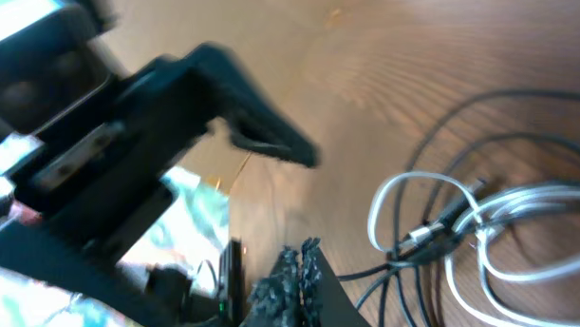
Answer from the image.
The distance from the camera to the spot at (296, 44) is 91.2 centimeters.
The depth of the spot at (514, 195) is 21.1 centimeters.
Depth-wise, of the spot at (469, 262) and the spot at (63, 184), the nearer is the spot at (63, 184).
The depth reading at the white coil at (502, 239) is 20.6 centimeters.
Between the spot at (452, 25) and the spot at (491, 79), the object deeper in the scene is the spot at (452, 25).
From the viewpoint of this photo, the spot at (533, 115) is 22.4 centimeters away.
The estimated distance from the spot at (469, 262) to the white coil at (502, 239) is 2.8 centimeters.
